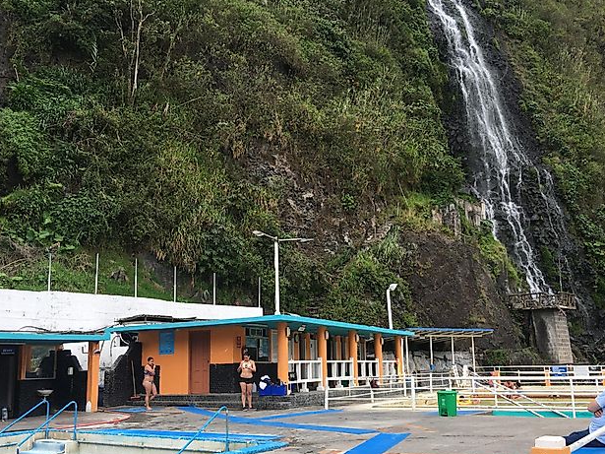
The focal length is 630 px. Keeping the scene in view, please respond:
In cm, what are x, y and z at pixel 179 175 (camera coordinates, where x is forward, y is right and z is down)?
(3196, -616, -255)

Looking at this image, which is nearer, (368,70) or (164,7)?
(164,7)

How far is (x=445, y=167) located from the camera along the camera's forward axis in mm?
43780

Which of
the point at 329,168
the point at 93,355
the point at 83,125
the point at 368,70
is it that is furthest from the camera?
the point at 368,70

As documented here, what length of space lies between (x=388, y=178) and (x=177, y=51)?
1484 cm

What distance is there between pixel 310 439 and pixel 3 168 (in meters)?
23.0

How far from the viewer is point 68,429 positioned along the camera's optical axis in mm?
14242

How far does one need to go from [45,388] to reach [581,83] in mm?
56110

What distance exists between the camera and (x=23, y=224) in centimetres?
2781

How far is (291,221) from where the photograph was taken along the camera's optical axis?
35.1 m

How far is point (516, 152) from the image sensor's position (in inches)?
1931

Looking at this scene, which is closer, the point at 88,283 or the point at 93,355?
the point at 93,355

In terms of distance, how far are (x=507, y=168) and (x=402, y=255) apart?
16.1 meters

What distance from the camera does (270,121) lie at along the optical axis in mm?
37106

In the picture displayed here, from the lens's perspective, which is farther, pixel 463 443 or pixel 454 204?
pixel 454 204

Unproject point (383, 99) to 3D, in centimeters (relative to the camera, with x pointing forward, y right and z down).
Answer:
(4425, 563, -881)

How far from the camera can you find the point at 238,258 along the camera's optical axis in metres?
31.4

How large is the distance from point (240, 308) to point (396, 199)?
580 inches

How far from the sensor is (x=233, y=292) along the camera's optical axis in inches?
1262

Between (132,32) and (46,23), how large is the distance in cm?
443

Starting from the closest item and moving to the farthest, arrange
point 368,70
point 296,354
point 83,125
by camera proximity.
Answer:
point 296,354, point 83,125, point 368,70

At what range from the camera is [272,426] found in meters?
14.3

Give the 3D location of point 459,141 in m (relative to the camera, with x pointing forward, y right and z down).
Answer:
(48.55, 12.11, -6.56)
